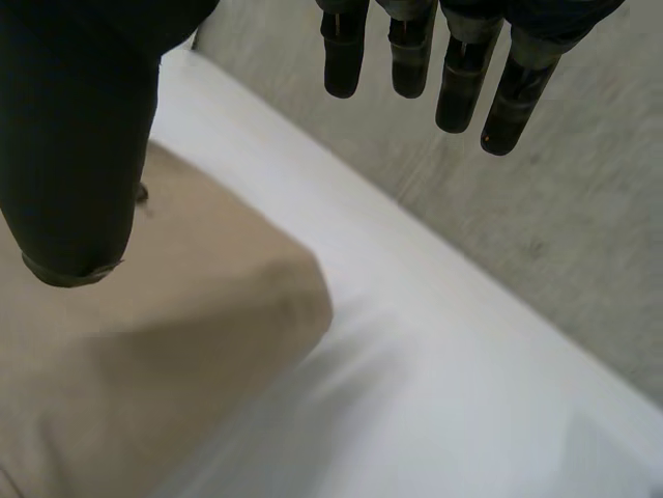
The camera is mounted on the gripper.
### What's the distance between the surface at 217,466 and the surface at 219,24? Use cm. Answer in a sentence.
The vector from the surface at 217,466 to the surface at 219,24 has a length of 87.7 centimeters.

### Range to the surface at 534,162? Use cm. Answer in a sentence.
The surface at 534,162 lies at roughly 55.0 centimeters from the camera.

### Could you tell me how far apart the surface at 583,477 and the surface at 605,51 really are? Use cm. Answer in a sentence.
The distance of the surface at 583,477 from the surface at 605,51 is about 47.0 centimeters.

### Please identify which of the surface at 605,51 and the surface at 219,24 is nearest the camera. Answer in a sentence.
For the surface at 605,51 versus the surface at 219,24, closer to the camera is the surface at 605,51.

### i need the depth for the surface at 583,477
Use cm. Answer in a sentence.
The range from the camera to the surface at 583,477 is 29.1 centimeters.

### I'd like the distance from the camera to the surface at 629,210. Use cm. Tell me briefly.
The surface at 629,210 sits 49.8 centimeters from the camera.

